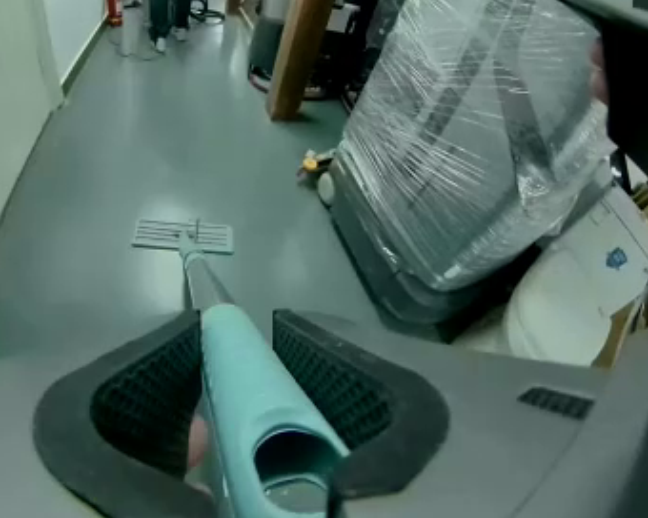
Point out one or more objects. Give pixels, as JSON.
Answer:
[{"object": "teal grip", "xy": [250, 395]}]

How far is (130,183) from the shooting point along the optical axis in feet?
3.559

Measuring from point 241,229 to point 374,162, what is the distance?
61.7cm

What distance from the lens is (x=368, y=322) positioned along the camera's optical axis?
4.097 ft

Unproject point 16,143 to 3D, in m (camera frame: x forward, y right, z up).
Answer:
(0.741, -1.356, 0.433)

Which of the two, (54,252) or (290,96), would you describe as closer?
(54,252)

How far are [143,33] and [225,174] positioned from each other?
2.089 meters

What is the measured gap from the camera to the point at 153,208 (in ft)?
3.554

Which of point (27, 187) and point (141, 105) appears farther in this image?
point (141, 105)

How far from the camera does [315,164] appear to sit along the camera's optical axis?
1414 millimetres

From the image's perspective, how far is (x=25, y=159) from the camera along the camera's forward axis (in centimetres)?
84.6

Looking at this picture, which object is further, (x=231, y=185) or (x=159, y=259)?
(x=231, y=185)

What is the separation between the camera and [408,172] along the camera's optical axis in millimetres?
953

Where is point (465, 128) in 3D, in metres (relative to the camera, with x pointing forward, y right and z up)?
(0.763, 0.417, 0.336)

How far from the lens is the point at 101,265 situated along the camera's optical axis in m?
0.889

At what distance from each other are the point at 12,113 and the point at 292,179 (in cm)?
143.3

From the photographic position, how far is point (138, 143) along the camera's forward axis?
1197mm

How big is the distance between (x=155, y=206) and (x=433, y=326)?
1335mm
